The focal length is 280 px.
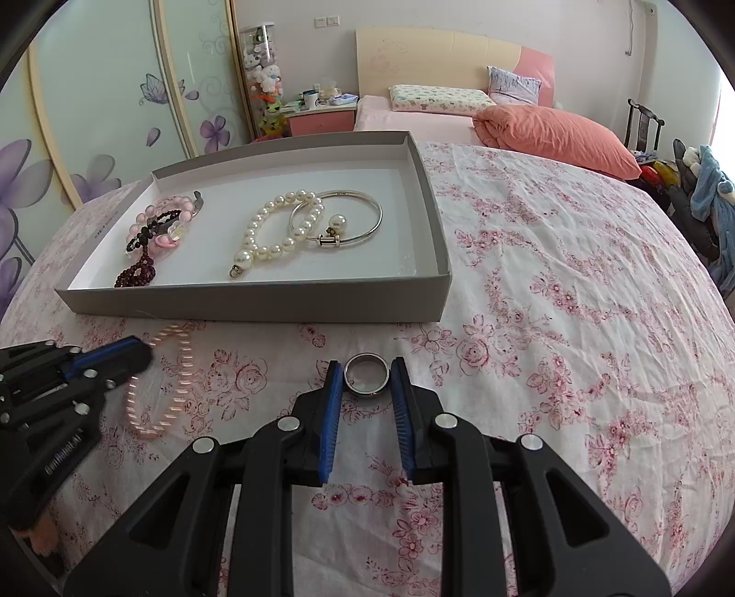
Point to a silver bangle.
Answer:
[354,217]

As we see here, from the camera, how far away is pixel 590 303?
0.487ft

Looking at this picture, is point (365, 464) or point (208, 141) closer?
point (365, 464)

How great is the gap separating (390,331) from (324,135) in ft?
0.739

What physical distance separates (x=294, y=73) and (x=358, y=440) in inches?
90.97

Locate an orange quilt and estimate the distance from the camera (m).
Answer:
(551, 132), 0.756 m

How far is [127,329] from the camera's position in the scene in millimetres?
150

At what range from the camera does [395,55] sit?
4.628 ft

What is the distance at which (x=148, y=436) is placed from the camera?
106mm

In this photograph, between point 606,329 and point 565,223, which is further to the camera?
point 565,223

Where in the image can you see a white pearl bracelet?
(271, 229)

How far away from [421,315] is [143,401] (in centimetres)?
16.8

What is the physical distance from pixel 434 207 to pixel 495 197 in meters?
0.113

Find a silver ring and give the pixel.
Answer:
(366,374)

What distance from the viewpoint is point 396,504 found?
0.301 feet

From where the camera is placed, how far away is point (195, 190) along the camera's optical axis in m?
0.268

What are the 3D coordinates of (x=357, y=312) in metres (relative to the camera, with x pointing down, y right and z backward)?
(0.007, -0.005, -0.138)

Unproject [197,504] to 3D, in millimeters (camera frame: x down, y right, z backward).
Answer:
(47, -39, -43)

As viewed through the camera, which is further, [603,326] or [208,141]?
[208,141]

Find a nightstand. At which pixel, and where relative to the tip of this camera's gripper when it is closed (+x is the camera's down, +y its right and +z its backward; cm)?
[322, 116], offset (-122.5, -29.6, -144.1)

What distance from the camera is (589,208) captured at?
8.89 inches

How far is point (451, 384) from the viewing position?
0.411 feet

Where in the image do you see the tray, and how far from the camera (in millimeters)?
(257, 307), 136 millimeters
